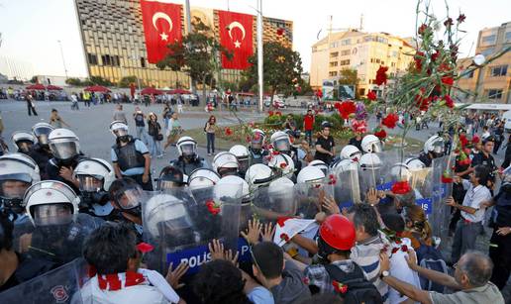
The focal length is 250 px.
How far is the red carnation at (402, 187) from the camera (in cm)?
288.8
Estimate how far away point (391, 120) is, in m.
2.246
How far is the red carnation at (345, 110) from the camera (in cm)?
262.3
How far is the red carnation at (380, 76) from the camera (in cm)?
234.0
